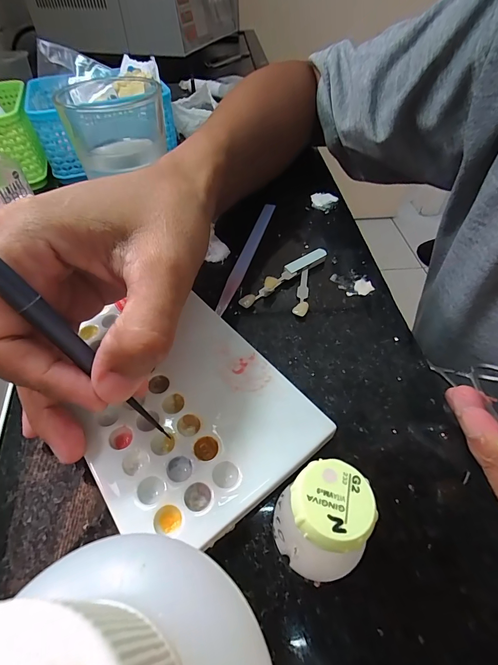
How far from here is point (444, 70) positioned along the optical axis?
0.727ft

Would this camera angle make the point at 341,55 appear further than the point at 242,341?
Yes

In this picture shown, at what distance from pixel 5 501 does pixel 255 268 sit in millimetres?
187

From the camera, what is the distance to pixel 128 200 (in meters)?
0.129

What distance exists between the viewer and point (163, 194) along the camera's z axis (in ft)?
0.448

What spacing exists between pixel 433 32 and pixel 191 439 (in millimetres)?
297

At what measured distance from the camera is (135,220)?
12.7 cm

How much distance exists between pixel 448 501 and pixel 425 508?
1.0cm

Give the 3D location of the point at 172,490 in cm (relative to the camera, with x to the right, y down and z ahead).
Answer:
(-3.0, 6.2, 13.3)

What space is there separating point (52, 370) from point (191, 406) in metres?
0.064

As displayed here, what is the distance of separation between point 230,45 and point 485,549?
1.201 m

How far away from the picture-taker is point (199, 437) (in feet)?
0.486

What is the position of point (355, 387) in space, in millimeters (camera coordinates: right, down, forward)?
(55, 28, 177)

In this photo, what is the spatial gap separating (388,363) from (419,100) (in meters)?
0.192

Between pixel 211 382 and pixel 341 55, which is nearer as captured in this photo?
pixel 211 382

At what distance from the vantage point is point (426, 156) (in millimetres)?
271

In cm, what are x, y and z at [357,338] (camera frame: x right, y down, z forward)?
(6.2, 0.4, 19.8)

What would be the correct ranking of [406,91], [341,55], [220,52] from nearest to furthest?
[406,91] → [341,55] → [220,52]

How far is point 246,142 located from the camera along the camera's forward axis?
218 millimetres

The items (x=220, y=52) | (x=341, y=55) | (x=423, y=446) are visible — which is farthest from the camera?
(x=220, y=52)

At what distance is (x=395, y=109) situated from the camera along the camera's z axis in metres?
0.241

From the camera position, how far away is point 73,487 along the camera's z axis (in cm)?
14.4

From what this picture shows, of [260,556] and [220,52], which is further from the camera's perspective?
[220,52]
